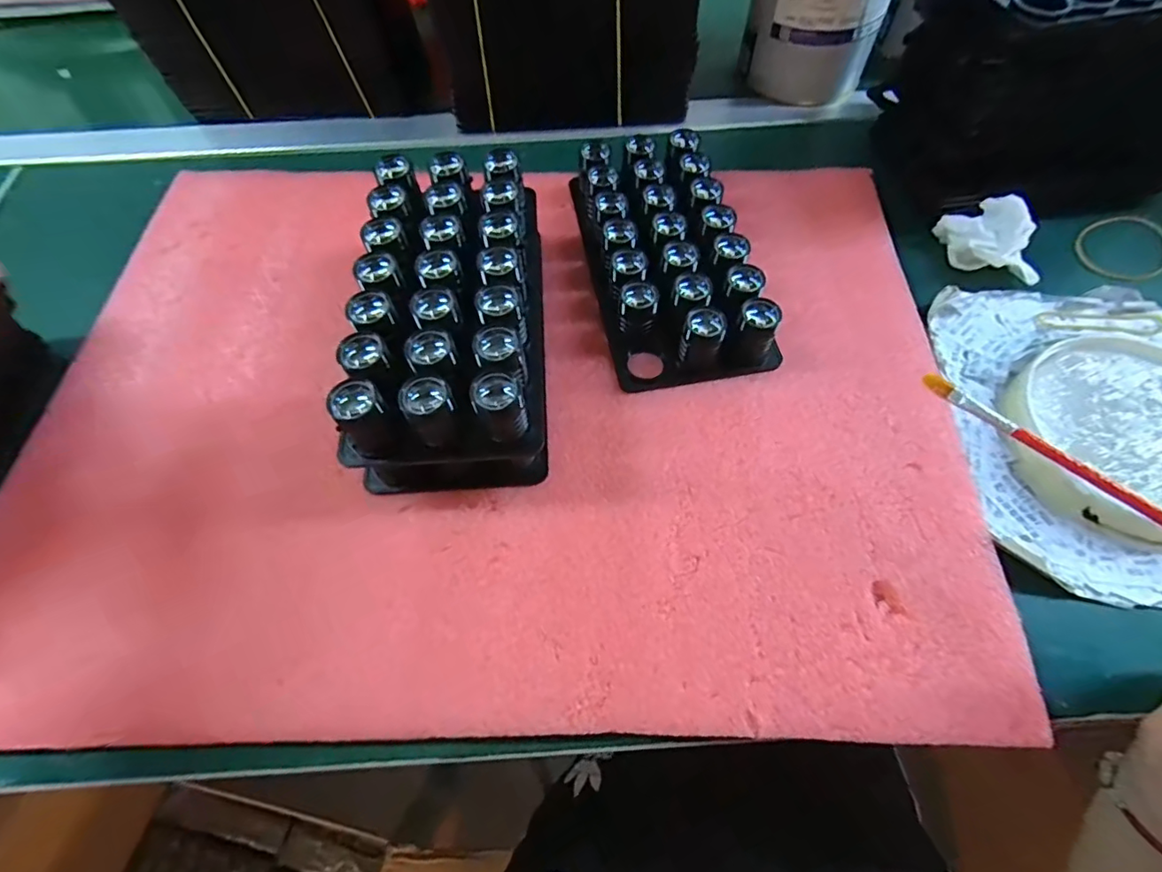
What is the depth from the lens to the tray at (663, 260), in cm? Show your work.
Edges: (644, 134), (706, 382)
Real size across the line of sight ≈ 16.5 cm
Apparent size = √((706 − 644)² + (382 − 134)²) = 256 px
Focal length ≈ 540 px
Depth = focal length × real size / apparent size = 540 × 16.5 / 256 = 34.8 cm
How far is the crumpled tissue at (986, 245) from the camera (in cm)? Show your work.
Edges: (932, 228), (1036, 228)
Real size across the line of sight ≈ 6.9 cm
Apparent size = 1036 − 932 = 104 px
Depth = focal length × real size / apparent size = 540 × 6.9 / 104 = 35.8 cm
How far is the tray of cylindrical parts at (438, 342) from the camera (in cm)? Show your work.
Edges: (438, 153), (449, 490)
Real size across the line of sight ≈ 19.0 cm
Apparent size = √((449 − 438)² + (490 − 153)²) = 337 px
Depth = focal length × real size / apparent size = 540 × 19.0 / 337 = 30.4 cm
